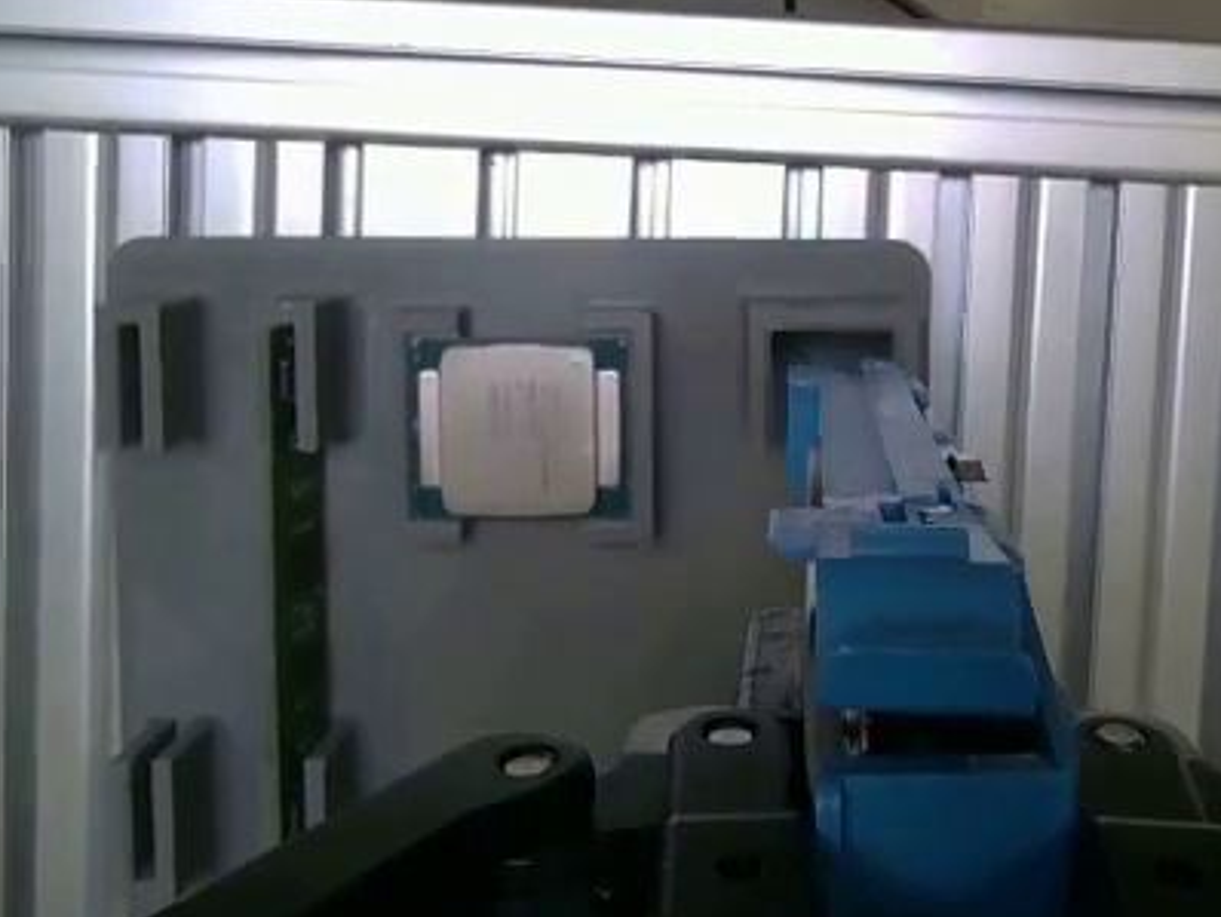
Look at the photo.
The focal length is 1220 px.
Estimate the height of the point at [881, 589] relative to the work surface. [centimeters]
20.0

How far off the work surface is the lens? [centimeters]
32.3

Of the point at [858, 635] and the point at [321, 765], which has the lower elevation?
point at [321, 765]

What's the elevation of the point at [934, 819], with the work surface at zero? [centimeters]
22.3

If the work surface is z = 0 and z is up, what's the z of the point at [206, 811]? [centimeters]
1.5

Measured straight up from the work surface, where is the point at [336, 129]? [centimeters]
0.0

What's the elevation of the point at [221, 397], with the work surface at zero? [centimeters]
1.6

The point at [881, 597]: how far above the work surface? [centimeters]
20.1

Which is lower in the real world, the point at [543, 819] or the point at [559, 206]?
point at [559, 206]

